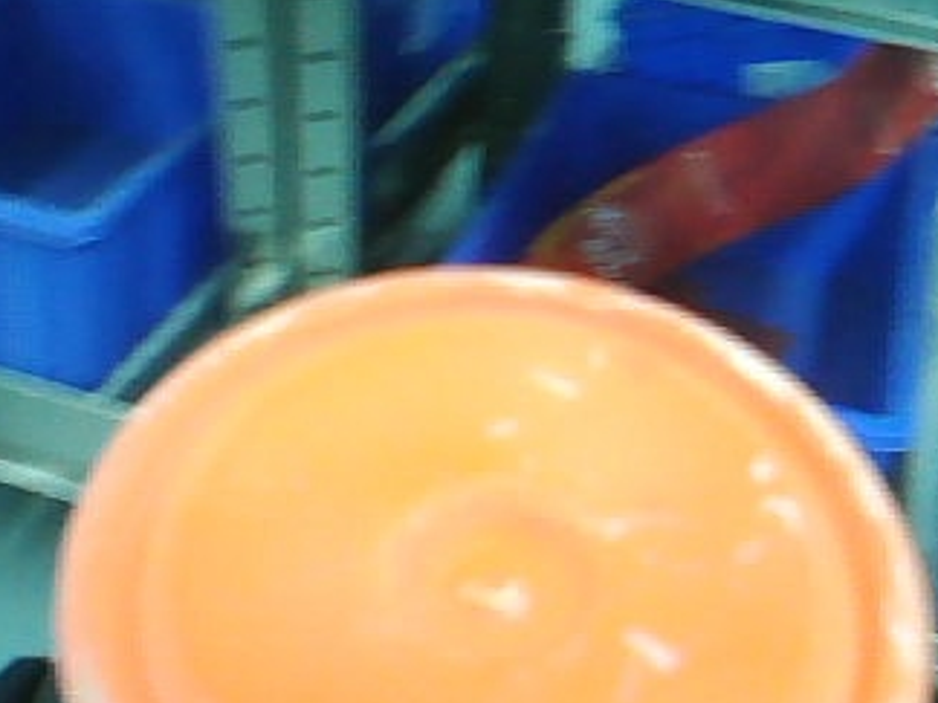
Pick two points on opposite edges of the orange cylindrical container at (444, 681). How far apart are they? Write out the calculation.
Physical span ≈ 5.0 cm
Endpoints: (59, 681), (930, 681)
Span in the image = 930 − 59 = 871 px
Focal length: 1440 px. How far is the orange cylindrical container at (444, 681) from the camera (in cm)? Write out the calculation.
Depth = focal length × physical span / span in the image = 1440 × 5.0 / 871 = 8.3 cm
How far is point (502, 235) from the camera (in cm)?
122.7
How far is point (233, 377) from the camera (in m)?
0.096
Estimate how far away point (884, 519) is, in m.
0.090
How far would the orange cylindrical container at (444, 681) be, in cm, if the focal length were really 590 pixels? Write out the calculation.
Depth = focal length × physical span / span in the image = 590 × 5.0 / 871 = 3.4 cm
